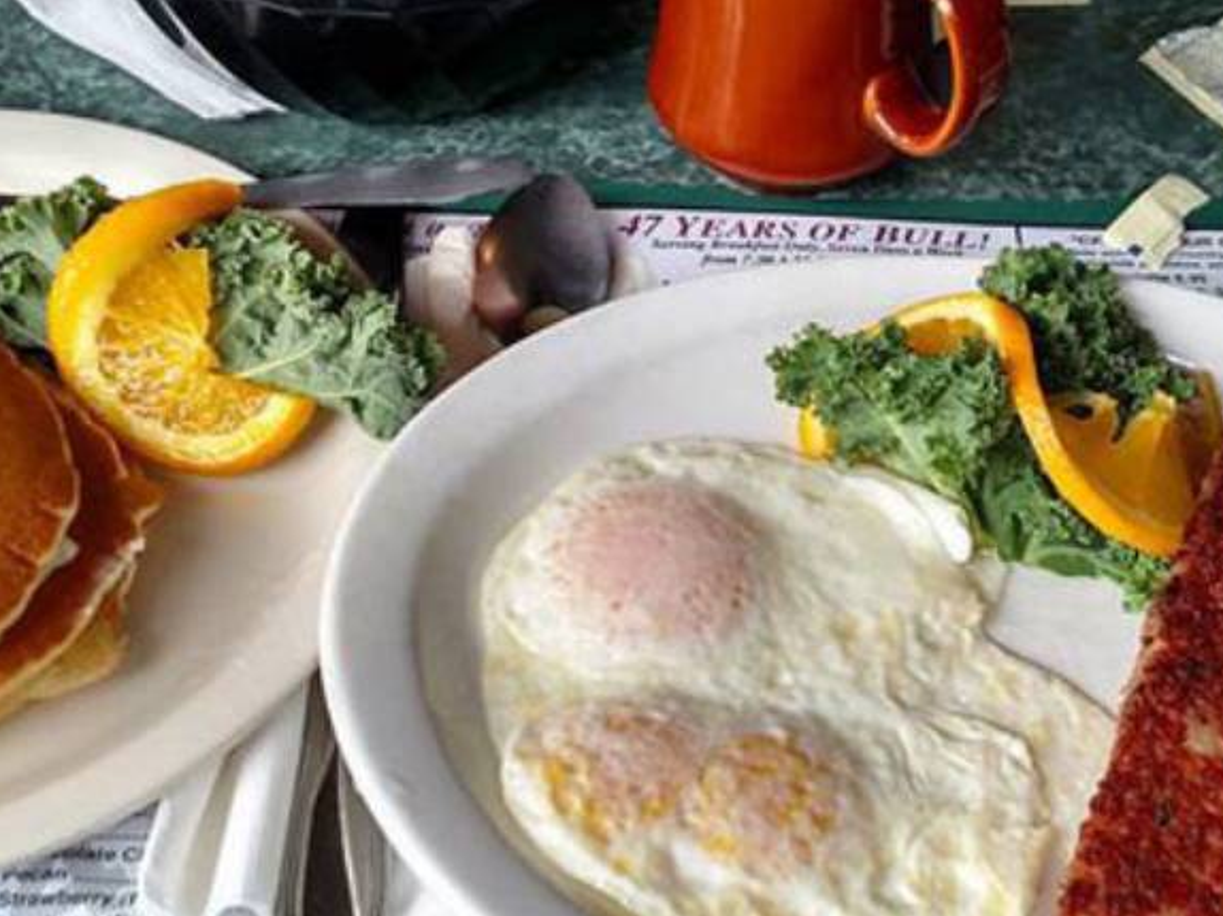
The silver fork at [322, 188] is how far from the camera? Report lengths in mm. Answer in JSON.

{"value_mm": 515}

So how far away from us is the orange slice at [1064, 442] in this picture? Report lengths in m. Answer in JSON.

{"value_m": 0.449}

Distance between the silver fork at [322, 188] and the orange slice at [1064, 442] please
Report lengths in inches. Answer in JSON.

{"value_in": 6.8}

